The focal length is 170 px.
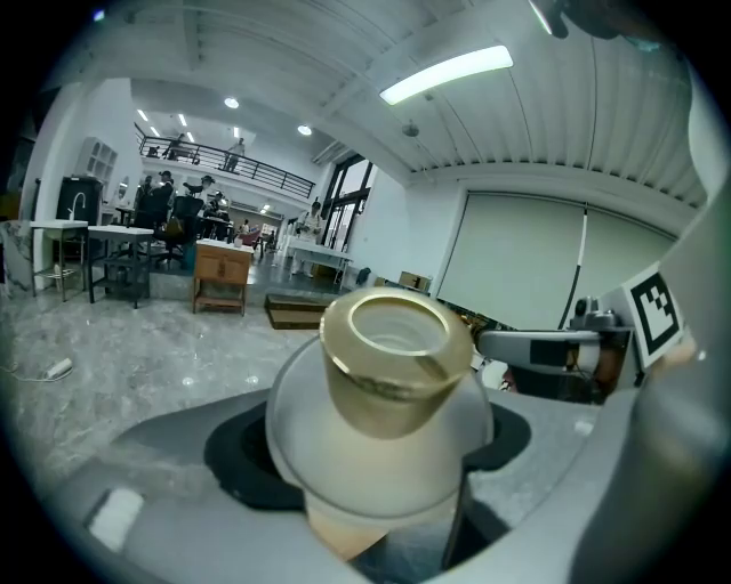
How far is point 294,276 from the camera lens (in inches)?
120.53

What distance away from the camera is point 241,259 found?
58.83 inches

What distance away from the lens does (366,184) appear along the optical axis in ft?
13.18

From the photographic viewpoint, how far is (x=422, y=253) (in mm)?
2517

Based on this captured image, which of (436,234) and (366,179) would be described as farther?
(366,179)

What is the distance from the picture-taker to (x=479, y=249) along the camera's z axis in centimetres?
205.7

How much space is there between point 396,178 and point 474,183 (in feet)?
4.14

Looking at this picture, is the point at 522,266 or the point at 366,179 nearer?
the point at 522,266

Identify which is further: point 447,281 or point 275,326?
point 447,281

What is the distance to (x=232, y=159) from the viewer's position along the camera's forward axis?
4295mm

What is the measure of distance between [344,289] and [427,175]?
2479mm

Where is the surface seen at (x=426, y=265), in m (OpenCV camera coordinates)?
(0.844, -0.457, 2.458)

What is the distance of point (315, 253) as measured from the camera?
3007mm

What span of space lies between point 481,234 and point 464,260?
434mm

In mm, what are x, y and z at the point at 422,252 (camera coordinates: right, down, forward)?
(799, -661, 2518)

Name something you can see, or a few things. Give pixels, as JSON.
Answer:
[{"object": "small container", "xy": [384, 398]}]

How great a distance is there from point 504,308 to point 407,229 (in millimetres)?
1865

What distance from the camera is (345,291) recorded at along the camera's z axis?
314.8 cm
